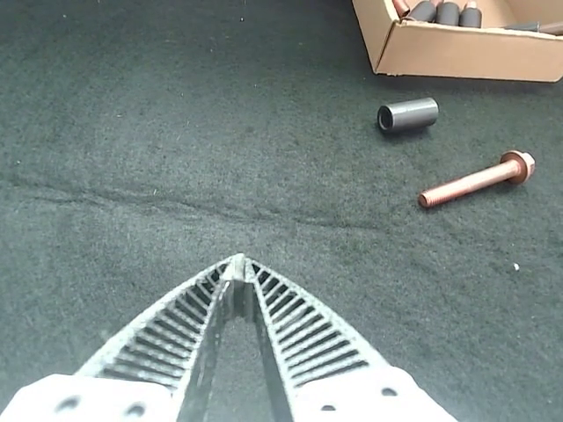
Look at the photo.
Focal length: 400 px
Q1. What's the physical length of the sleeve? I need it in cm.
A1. 3.6 cm

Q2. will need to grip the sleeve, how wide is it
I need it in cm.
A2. 1.8 cm

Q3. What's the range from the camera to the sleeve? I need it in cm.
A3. 23.5 cm

